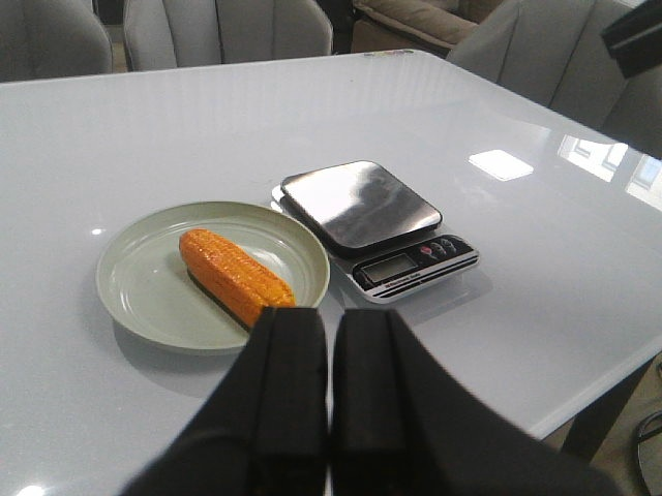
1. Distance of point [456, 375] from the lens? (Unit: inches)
Approximately 16.5 inches.
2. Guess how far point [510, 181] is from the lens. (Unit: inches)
Point [510, 181] sits about 27.7 inches away.
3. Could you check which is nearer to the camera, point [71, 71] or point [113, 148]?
Point [113, 148], I think.
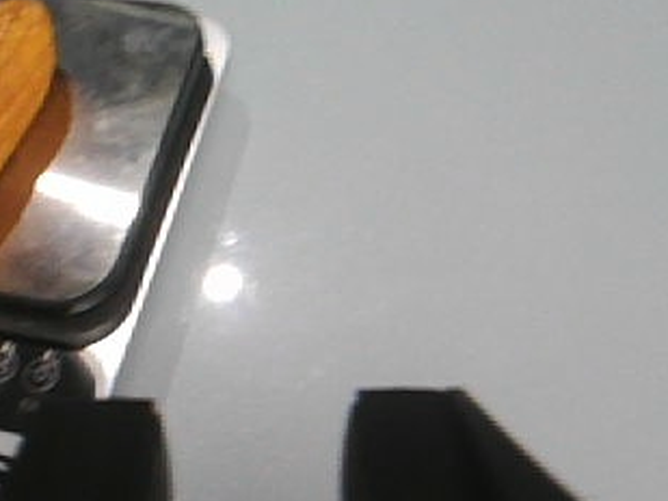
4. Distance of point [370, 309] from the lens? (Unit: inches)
Approximately 14.5 inches.
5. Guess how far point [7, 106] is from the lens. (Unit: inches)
Point [7, 106] sits about 13.6 inches away.
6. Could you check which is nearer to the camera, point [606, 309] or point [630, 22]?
Point [606, 309], I think.
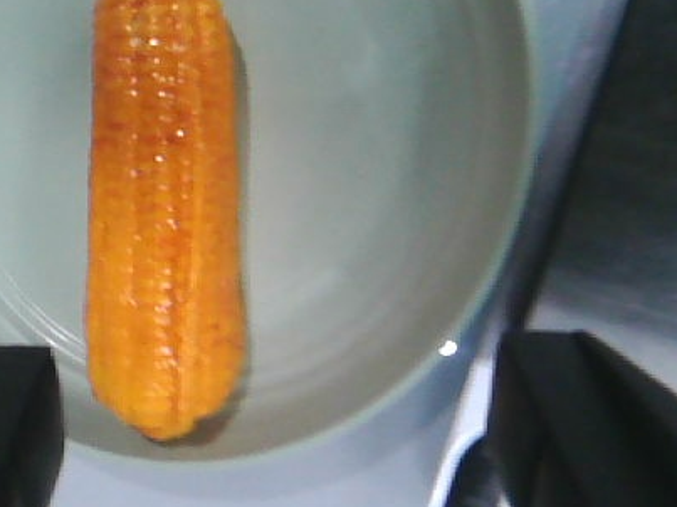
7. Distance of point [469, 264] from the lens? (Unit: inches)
Approximately 8.4 inches.
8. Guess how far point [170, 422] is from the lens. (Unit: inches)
Point [170, 422] sits about 8.6 inches away.
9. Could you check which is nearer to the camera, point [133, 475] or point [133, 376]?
Point [133, 376], I think.
